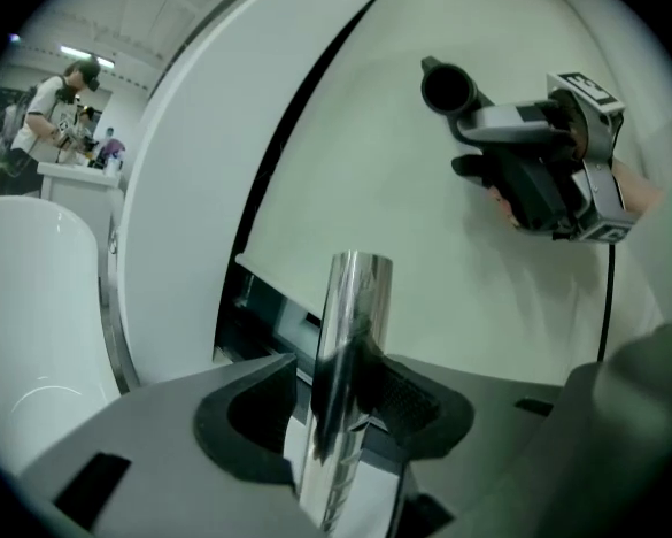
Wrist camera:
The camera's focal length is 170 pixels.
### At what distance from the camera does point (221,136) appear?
21.4 centimetres from the camera.

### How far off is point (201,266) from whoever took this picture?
It's roughly 27.8 centimetres from the lens.

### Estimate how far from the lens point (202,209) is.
The camera is 24.4 centimetres from point (202,209).

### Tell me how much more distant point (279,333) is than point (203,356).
I'd say 22.9 centimetres.

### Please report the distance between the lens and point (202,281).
28.9 centimetres or so.

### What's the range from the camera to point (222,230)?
Looks like 29.1 centimetres.

